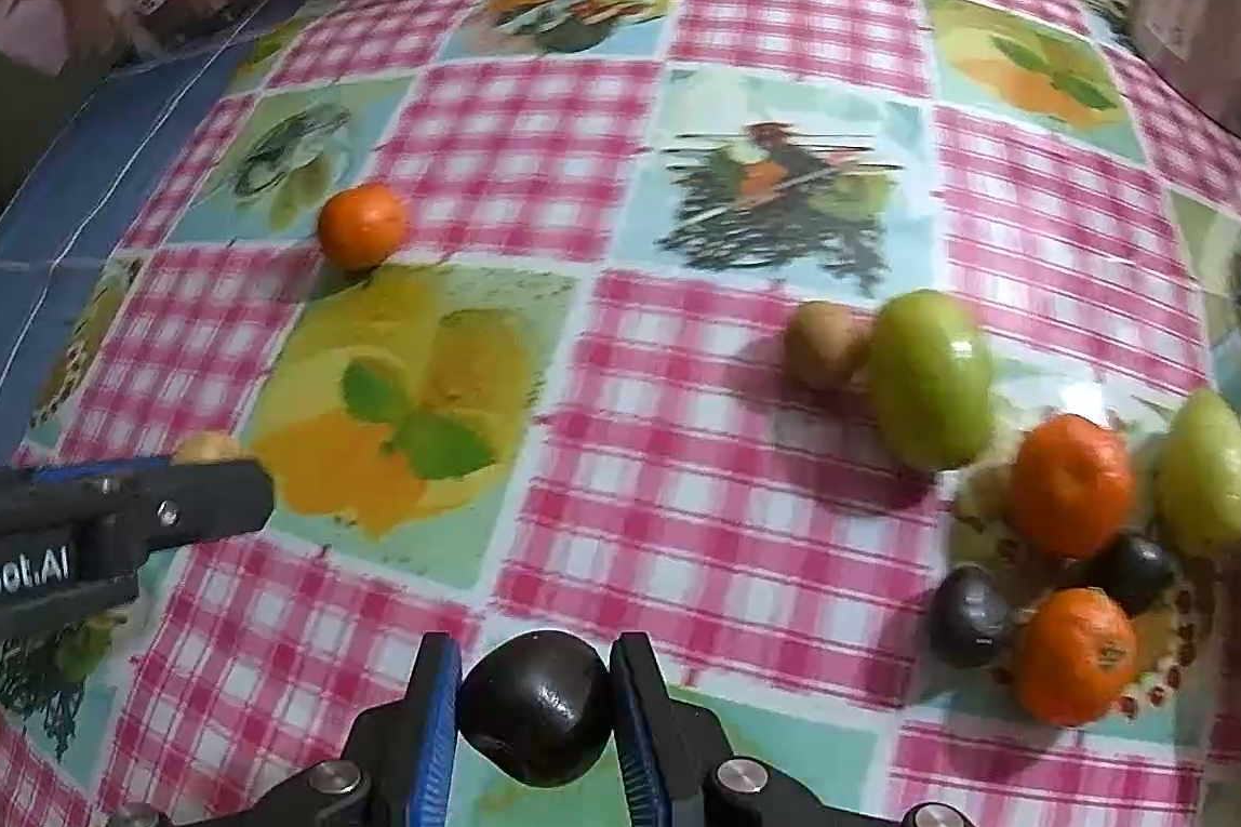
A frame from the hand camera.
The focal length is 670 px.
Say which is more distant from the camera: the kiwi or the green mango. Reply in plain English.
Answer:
Checking the kiwi against the green mango, the farther from the camera turns out to be the kiwi.
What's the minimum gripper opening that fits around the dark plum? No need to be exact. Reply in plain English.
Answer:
The true width of the dark plum is 27 millimetres.
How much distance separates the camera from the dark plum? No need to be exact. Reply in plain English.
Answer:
The distance between the lens and the dark plum is 105 millimetres.
